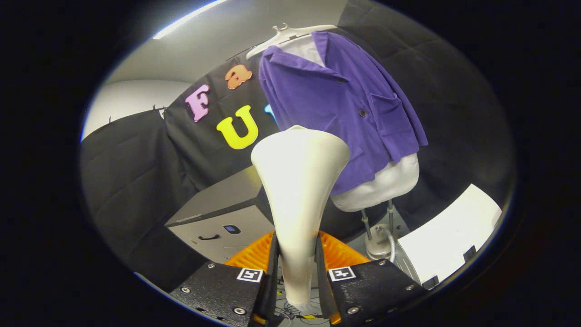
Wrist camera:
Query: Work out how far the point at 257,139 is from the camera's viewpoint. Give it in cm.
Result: 101.6
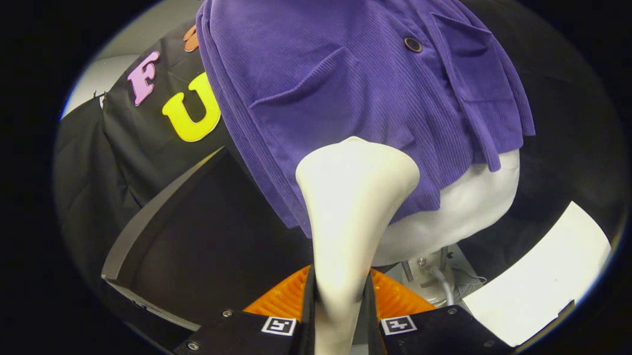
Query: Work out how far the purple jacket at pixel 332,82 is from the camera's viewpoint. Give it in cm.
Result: 18.8
